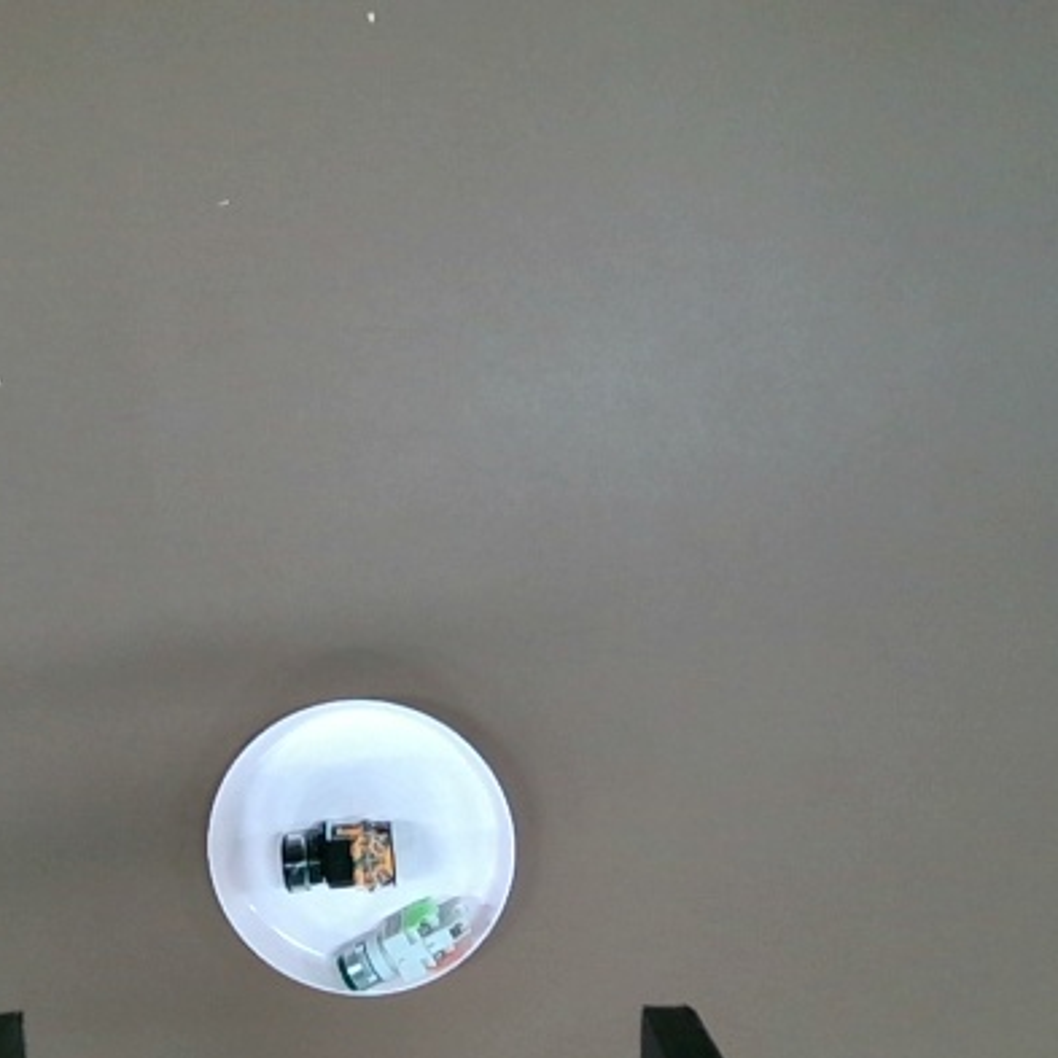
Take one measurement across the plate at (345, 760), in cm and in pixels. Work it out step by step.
Actual size ≈ 18.4 cm
Edge pixels: (208, 848), (512, 848)
Apparent size = 512 − 208 = 304 px
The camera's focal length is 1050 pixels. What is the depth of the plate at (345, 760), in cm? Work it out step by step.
Depth = focal length × actual size ÷ apparent size = 1050 × 18.4 ÷ 304 = 63.6 cm
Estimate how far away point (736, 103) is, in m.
0.573
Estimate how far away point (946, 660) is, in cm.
61.3
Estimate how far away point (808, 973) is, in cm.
64.4
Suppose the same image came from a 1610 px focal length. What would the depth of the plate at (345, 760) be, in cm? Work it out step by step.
Depth = focal length × actual size ÷ apparent size = 1610 × 18.4 ÷ 304 = 97.4 cm
